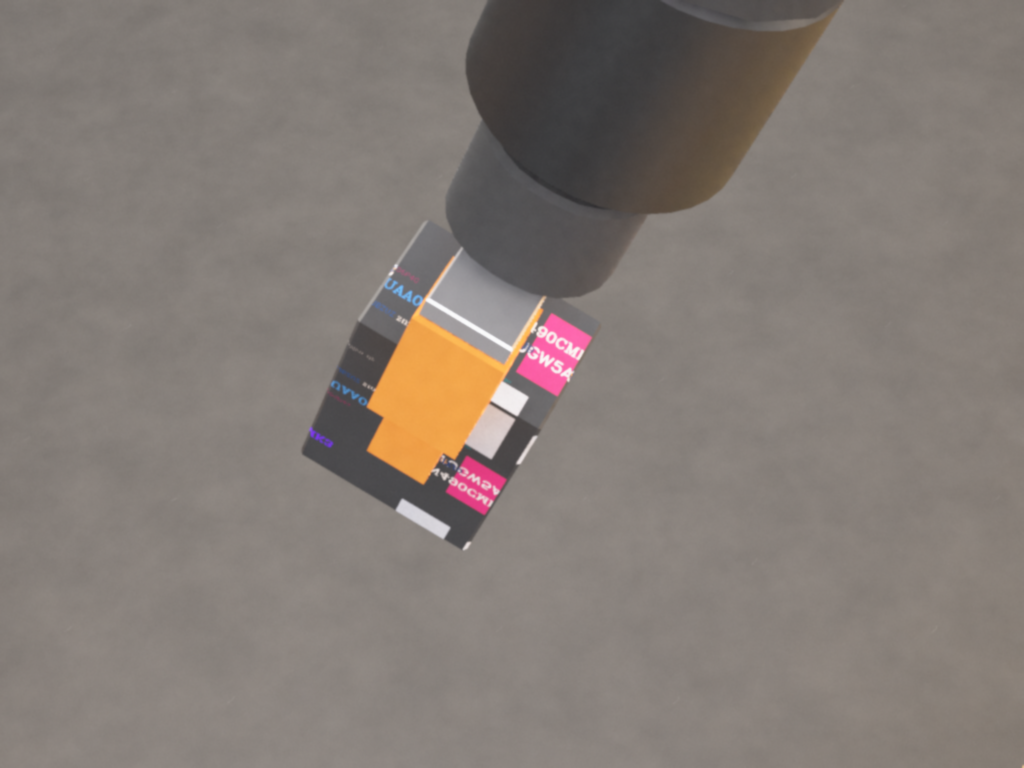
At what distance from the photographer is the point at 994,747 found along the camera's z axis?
5.488 ft

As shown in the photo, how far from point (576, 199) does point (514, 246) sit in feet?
0.065

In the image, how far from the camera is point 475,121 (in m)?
2.220

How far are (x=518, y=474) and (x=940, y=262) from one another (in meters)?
0.484

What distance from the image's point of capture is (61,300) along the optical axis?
2044 millimetres

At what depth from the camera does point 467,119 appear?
2.222 metres

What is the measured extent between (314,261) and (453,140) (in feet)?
0.730

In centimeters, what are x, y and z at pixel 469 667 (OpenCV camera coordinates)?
(-3.4, 22.9, 173.6)

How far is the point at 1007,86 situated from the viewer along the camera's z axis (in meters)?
2.244

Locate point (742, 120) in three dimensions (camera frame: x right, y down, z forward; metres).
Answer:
(0.048, -0.055, 0.444)

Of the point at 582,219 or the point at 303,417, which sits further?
the point at 303,417

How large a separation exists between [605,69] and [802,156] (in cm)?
177.1

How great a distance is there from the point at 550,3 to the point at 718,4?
0.123ft

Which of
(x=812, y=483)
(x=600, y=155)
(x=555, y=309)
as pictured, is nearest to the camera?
(x=600, y=155)

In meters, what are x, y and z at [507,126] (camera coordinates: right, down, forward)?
(-0.001, -0.054, 0.454)

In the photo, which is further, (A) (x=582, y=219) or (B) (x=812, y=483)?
(B) (x=812, y=483)

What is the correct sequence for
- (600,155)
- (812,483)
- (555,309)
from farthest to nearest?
(812,483)
(555,309)
(600,155)

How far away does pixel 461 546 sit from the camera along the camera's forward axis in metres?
0.580

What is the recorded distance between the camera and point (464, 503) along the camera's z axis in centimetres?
56.3

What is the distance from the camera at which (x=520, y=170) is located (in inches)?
18.10

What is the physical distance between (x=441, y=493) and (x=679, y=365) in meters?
1.416

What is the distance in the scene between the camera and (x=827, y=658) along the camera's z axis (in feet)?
5.693

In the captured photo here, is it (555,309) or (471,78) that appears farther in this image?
(555,309)
